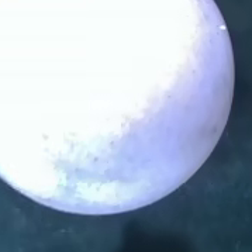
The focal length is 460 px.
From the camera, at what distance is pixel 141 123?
99 millimetres

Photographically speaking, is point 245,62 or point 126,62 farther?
point 245,62

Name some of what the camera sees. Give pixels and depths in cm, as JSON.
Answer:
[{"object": "ball", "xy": [96, 76], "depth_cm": 9.6}]

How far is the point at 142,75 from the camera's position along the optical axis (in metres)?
0.10

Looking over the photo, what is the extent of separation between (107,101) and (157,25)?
0.065 ft

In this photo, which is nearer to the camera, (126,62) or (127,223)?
(126,62)

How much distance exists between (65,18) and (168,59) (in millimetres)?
24

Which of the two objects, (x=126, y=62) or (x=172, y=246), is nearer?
(x=126, y=62)

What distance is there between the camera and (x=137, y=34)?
3.82 inches

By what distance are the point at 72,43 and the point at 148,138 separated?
2.7cm

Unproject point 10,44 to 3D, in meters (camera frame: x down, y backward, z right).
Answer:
(-0.018, -0.099, -0.026)

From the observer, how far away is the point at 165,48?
9.8 centimetres

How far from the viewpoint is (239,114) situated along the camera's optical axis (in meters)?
0.14

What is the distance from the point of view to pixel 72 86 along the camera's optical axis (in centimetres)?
9.7

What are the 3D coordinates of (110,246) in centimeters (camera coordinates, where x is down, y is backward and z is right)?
(4.0, -15.6, -0.6)

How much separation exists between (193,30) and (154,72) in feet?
0.04

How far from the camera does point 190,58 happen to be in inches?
3.94

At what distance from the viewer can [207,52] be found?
0.10 m
